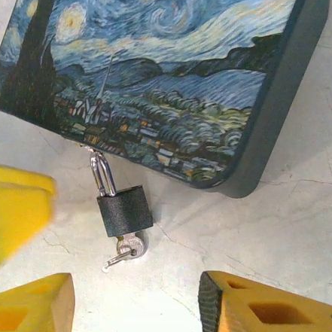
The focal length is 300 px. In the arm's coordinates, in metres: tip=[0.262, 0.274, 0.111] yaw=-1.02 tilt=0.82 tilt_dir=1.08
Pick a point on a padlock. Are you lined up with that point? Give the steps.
Padlock: pixel (124, 210)
Spot straight below the gripper: (215, 266)
Gap right in the picture ≈ -0.051 m
Gap up in the picture ≈ 0.035 m
Picture right, in the arm's axes = (cos(yaw), sin(yaw)) = (cos(-1.02), sin(-1.02)) = (0.523, -0.852)
Picture up, in the arm's axes = (-sin(yaw), cos(yaw)) = (0.852, 0.523)
Move = gap right · picture right + gap up · picture up = -0.051 · (0.523, -0.852) + 0.035 · (0.852, 0.523) = (0.003, 0.062) m
Goal = tip + move = (0.262, 0.274) + (0.003, 0.062) = (0.265, 0.336) m
Length of the move = √(0.003² + 0.062²) = 0.062 m
Lined up (within 0.02 m)? 0.062 ≥ 0.02, so no
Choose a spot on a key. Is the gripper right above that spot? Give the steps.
Key: pixel (134, 246)
Spot straight below the gripper: (215, 266)
Gap right in the picture ≈ -0.055 m
Gap up in the picture ≈ 0.012 m
Picture right, in the arm's axes = (cos(yaw), sin(yaw)) = (cos(-1.02), sin(-1.02)) = (0.523, -0.852)
Picture up, in the arm's axes = (-sin(yaw), cos(yaw)) = (0.852, 0.523)
Move = gap right · picture right + gap up · picture up = -0.055 · (0.523, -0.852) + 0.012 · (0.852, 0.523) = (-0.019, 0.053) m
Goal = tip + move = (0.262, 0.274) + (-0.019, 0.053) = (0.243, 0.327) m
Length of the move = √((-0.019)² + 0.053²) = 0.056 m
Lined up (within 0.02 m)? 0.056 ≥ 0.02, so no
